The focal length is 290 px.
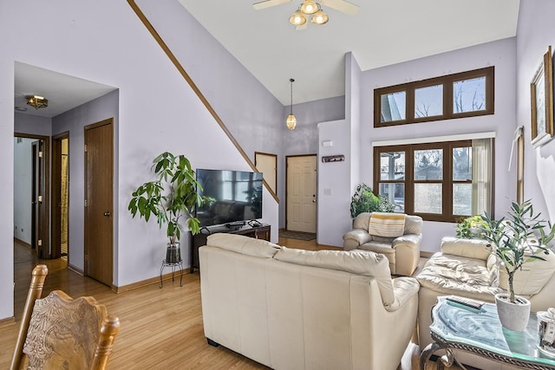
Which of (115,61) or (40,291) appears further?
(115,61)

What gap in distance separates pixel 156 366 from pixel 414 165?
17.6 feet

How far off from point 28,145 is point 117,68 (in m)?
3.51

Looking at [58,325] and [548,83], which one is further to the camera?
[548,83]

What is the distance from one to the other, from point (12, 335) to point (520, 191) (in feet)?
19.2

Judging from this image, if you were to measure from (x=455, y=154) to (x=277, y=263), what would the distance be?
483cm

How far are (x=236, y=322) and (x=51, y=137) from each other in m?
4.60

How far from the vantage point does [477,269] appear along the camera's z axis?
2881 millimetres

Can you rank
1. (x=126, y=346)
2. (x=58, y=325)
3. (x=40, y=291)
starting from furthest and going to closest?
1. (x=126, y=346)
2. (x=40, y=291)
3. (x=58, y=325)

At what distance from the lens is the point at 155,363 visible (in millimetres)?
2074

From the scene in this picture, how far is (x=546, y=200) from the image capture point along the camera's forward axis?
8.12 ft

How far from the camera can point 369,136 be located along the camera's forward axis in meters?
6.12

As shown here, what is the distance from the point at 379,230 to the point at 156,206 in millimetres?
3343

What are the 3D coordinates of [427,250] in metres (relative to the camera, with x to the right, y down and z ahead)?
(2.84, 1.24, 5.48)

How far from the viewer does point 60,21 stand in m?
2.92

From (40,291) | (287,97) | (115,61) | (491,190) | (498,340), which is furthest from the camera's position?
(287,97)

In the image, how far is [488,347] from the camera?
1382 millimetres

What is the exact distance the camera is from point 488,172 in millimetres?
4961

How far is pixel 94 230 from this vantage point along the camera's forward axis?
151 inches

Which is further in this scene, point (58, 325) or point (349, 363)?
point (349, 363)

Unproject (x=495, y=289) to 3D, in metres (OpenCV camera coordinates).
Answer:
(1.63, 0.78, 2.17)

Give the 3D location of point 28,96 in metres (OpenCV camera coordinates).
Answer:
(-3.07, -1.09, 3.58)

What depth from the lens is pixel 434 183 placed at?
552 centimetres
